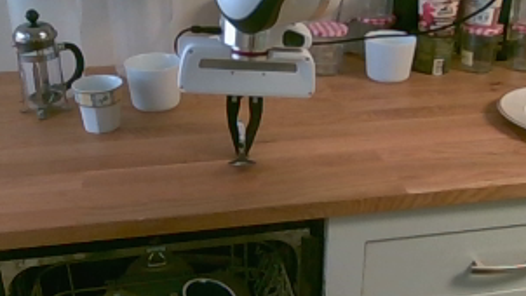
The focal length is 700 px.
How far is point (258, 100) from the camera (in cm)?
103.0
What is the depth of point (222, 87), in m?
1.010
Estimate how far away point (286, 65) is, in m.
1.006
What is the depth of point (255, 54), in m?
0.980
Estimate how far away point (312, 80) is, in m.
1.013
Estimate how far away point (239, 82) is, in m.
1.009
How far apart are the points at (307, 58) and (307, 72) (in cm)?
2.3
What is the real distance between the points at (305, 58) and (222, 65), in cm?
12.0
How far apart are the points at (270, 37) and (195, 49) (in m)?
0.108
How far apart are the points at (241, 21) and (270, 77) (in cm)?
19.1
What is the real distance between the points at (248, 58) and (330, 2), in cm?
15.3
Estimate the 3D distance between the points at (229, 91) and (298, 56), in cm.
11.3
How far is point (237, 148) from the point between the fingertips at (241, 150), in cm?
1.5
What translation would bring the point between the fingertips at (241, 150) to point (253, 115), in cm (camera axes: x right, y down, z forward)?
1.9, -5.2, -3.4
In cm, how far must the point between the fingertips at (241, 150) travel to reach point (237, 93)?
10.2
